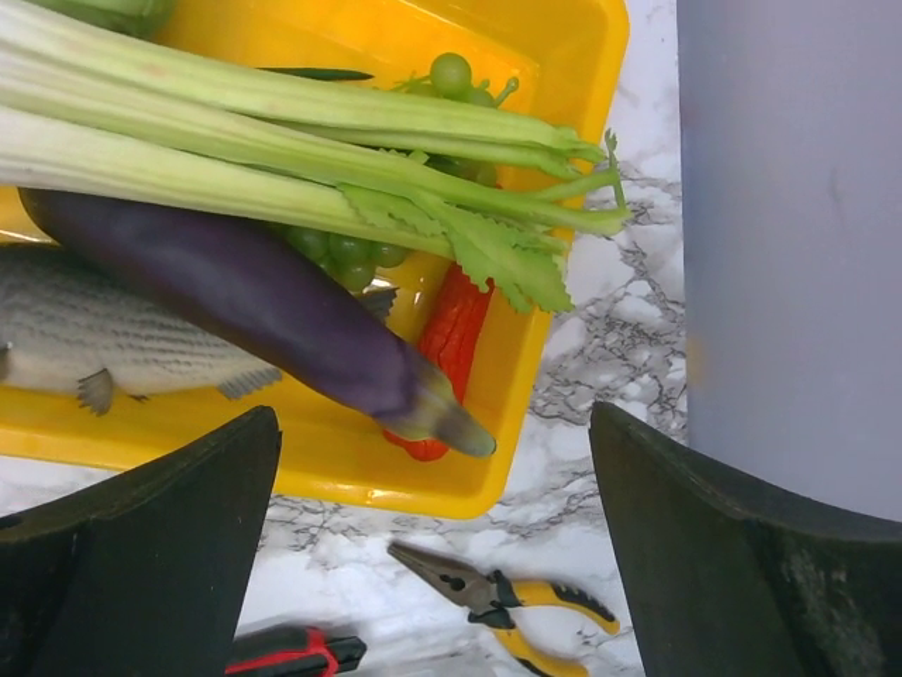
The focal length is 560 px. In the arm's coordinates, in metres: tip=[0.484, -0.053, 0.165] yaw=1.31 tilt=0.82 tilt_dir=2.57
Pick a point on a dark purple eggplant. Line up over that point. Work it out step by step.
Dark purple eggplant: at (220, 271)
Where the gripper would land: (387, 379)
Gap right in the image: about -0.057 m
Gap up in the image: about 0.041 m
Image right, in the arm's axes = (cos(yaw), sin(yaw)) = (cos(1.31), sin(1.31)) = (0.258, 0.966)
Image up, in the arm's axes = (-sin(yaw), cos(yaw)) = (-0.966, 0.258)
Move = gap right * image right + gap up * image up = -0.057 * (0.258, 0.966) + 0.041 * (-0.966, 0.258) = (-0.054, -0.044) m
Goal = tip + move = (0.484, -0.053) + (-0.054, -0.044) = (0.430, -0.097) m
Length of the move = sqrt((-0.054)^2 + (-0.044)^2) = 0.070 m
Lined up before the move (within 0.02 m)? 0.070 >= 0.02, so no
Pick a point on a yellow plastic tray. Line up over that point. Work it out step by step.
Yellow plastic tray: at (561, 45)
Where the gripper would land: (387, 379)
Gap right in the image: about 0.097 m
Gap up in the image: about 0.149 m
Image right, in the arm's axes = (cos(yaw), sin(yaw)) = (cos(1.31), sin(1.31)) = (0.258, 0.966)
Image up, in the arm's axes = (-sin(yaw), cos(yaw)) = (-0.966, 0.258)
Move = gap right * image right + gap up * image up = 0.097 * (0.258, 0.966) + 0.149 * (-0.966, 0.258) = (-0.119, 0.132) m
Goal = tip + move = (0.484, -0.053) + (-0.119, 0.132) = (0.365, 0.079) m
Length of the move = sqrt((-0.119)^2 + 0.132^2) = 0.178 m
Lined up before the move (within 0.02 m)? 0.178 >= 0.02, so no
